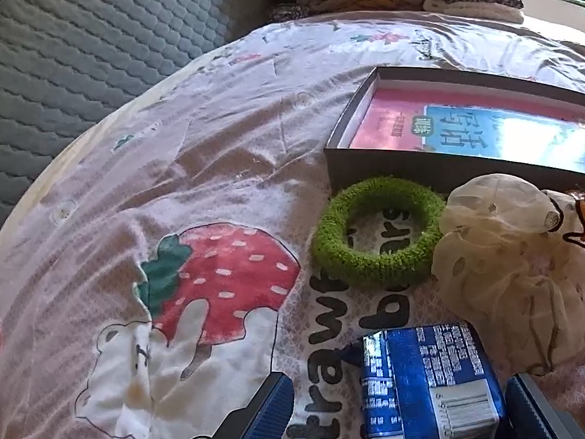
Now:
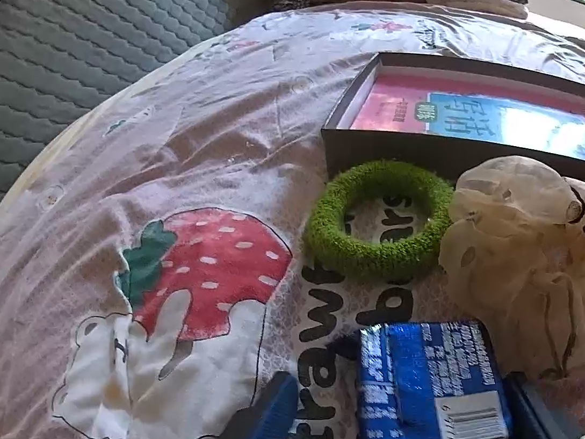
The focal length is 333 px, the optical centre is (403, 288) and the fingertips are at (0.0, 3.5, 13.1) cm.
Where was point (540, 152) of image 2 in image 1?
[527, 165]
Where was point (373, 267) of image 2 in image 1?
[373, 276]
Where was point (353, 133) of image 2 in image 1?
[353, 152]
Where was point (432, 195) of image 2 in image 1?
[426, 209]
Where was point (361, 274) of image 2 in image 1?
[363, 282]
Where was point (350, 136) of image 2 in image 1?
[350, 155]
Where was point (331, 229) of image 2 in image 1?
[335, 243]
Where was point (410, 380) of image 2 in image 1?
[407, 375]
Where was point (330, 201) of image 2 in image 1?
[333, 217]
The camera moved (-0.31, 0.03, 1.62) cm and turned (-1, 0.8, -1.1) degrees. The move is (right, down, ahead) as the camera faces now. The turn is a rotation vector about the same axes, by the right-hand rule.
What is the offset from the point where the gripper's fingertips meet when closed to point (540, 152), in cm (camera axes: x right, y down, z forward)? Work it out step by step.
Match in image 1: (527, 165)
Lens distortion: too large to triangulate
Estimated depth ≈ 16.7 cm
Right of the camera ≈ 7.8 cm
Down from the camera ≈ -7.8 cm
From the fingertips = (right, down, depth) − fingertips = (7.8, -7.8, 16.7) − (0.0, 3.5, 13.1) = (7.8, -11.3, 3.6) cm
If I closed now, would that point be between the fingertips? no
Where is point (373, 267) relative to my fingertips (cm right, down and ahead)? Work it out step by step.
Match in image 1: (373, 276)
Lens distortion: small
Without the rotation = (373, 276) rotated by (1, -0.8, 1.1) degrees = (369, 270)
Parallax in x = 369 − 373 = -4 px, too small to triangulate
Estimated depth ≈ 13.6 cm
Right of the camera = (x − centre x) × depth ÷ focal length = (373 − 403) × 13.6 ÷ 333 = -1.2 cm
Down from the camera = (y − centre y) × depth ÷ focal length = (267 − 288) × 13.6 ÷ 333 = -0.9 cm
From the fingertips = (right, down, depth) − fingertips = (-1.2, -0.9, 13.6) − (0.0, 3.5, 13.1) = (-1.2, -4.4, 0.5) cm
If I closed now, would that point be between the fingertips? no
